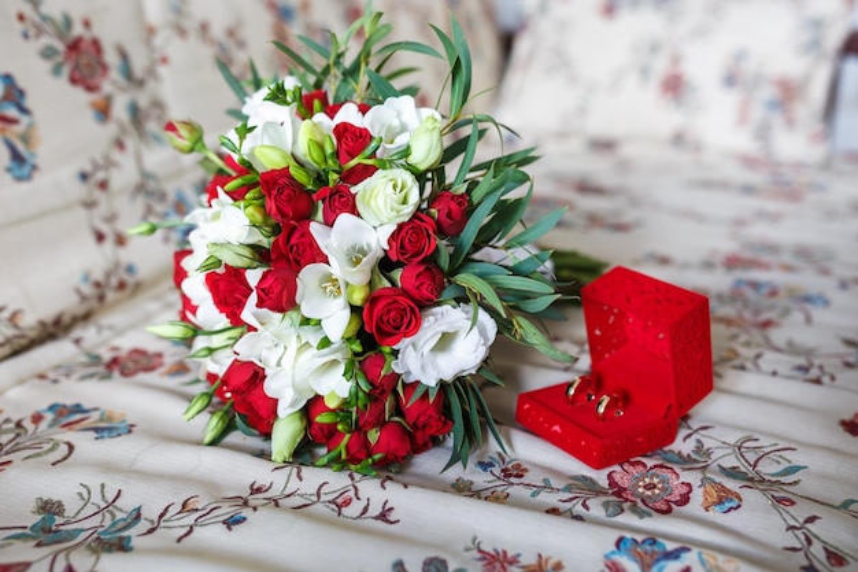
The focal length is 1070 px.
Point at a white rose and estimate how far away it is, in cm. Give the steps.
Position in the image: (446, 344)
Opposite edges: (394, 371), (492, 320)
Span in pixels = √((492 - 394)² + (371 - 320)²) = 110 px
Actual span ≈ 5.5 cm
Depth = focal length × actual span / span in pixels = 1070 × 5.5 / 110 = 53.5 cm
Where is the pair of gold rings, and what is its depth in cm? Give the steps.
Position in the image: (591, 394)
Opposite edges: (568, 384), (624, 412)
Span in pixels = √((624 - 568)² + (412 - 384)²) = 63 px
Actual span ≈ 3.5 cm
Depth = focal length × actual span / span in pixels = 1070 × 3.5 / 63 = 59.4 cm
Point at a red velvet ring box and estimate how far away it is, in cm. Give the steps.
Position in the image: (631, 368)
Opposite edges: (573, 456), (684, 290)
Span in pixels = √((684 - 573)² + (456 - 290)²) = 200 px
Actual span ≈ 10.9 cm
Depth = focal length × actual span / span in pixels = 1070 × 10.9 / 200 = 58.3 cm
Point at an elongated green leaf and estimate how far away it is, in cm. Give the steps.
Position in the image: (455, 425)
Opposite edges: (451, 384), (457, 461)
Span in pixels = √((457 - 451)² + (461 - 384)²) = 77 px
Actual span ≈ 4.0 cm
Depth = focal length × actual span / span in pixels = 1070 × 4.0 / 77 = 55.6 cm
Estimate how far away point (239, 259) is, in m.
0.54
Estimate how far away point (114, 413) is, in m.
0.63
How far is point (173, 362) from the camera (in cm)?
69.5
